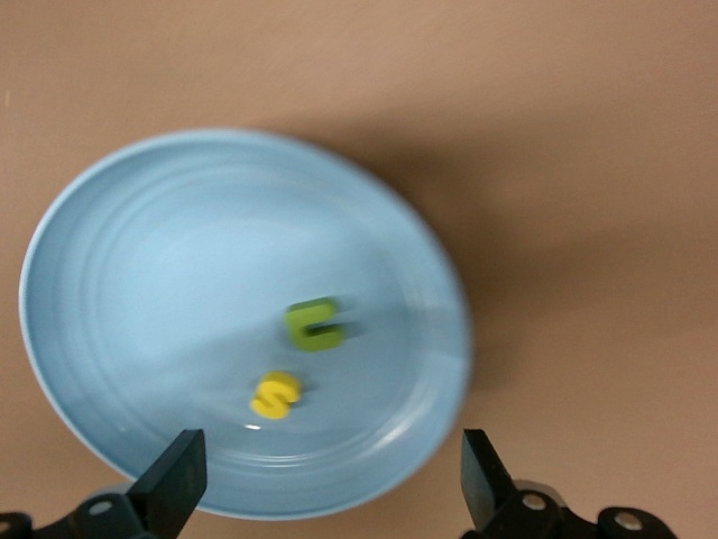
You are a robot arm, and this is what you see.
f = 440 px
Distance of the blue plate at (169, 281) from the lens? In inches, please. No need to be exact.
Answer: 8
Compare the depth of the surface at (477, 453) and the surface at (70, 257). Which is farther?
Answer: surface at (70, 257)
Please verify whether the lens is less than 3 inches from the surface at (542, 304). (yes/no)
Answer: No.
distance camera the surface at (196, 202)
In inches, please. No need to be exact.
Answer: 7
In this picture, how far from the camera is the surface at (180, 334)? In inches, please. No need to be exact.
Answer: 8
Estimate the camera's range to the surface at (22, 28). In inches, please. No need to be exact.
Answer: 7
